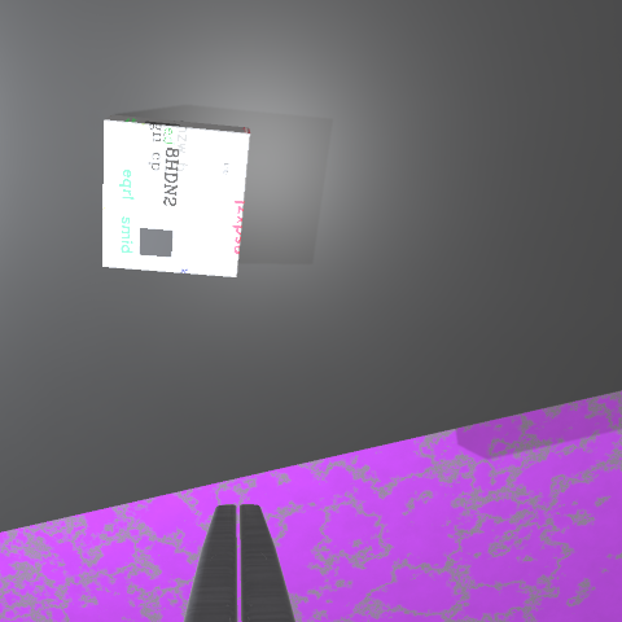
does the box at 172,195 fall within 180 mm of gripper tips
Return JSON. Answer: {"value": false}
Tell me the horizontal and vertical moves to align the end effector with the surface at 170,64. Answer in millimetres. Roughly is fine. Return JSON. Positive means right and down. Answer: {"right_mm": -40, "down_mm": -82}
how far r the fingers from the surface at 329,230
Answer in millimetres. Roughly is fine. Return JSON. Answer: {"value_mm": 329}
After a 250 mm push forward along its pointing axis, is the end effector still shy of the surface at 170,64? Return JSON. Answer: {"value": true}
